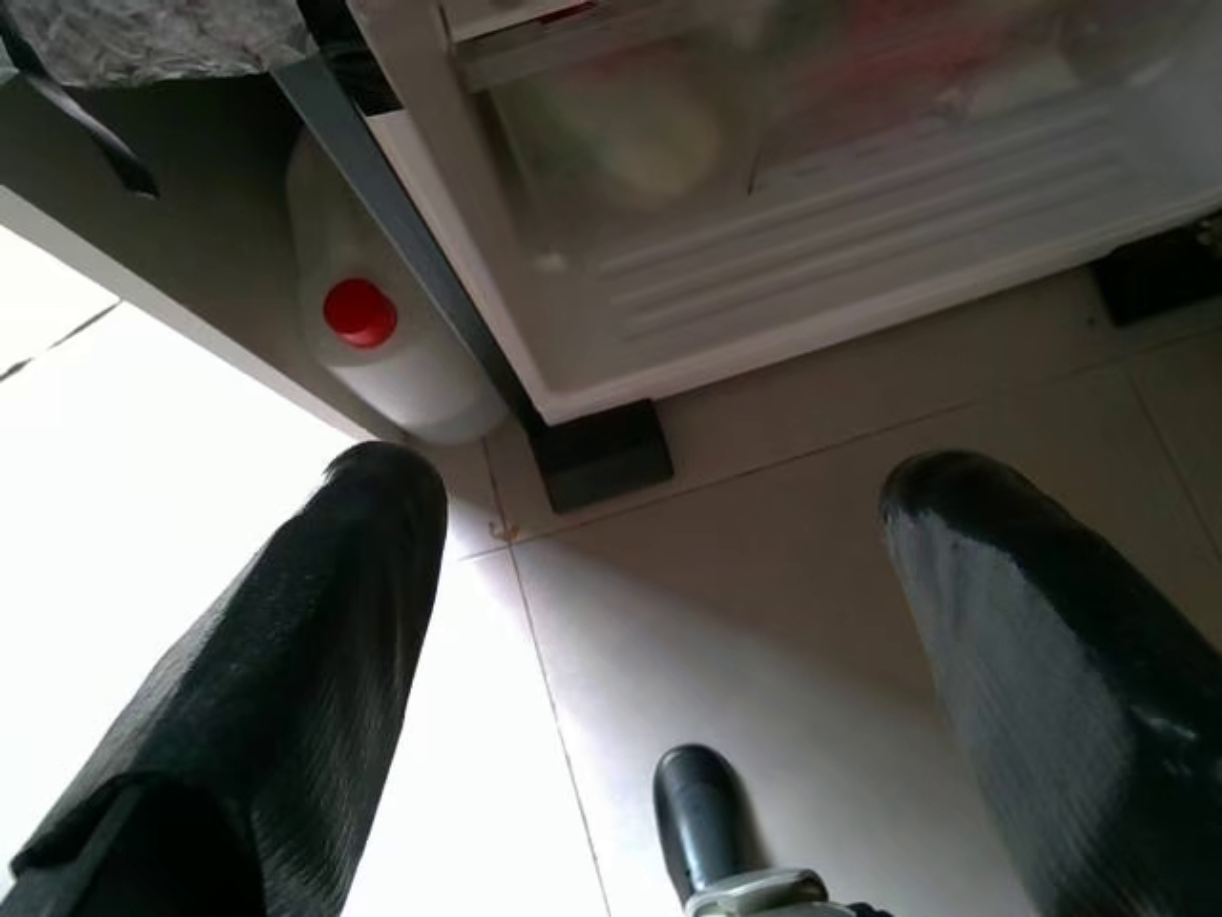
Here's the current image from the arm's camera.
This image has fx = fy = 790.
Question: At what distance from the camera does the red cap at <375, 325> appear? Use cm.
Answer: It's roughly 48 centimetres from the lens.

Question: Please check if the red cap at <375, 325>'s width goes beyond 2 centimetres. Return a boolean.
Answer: True

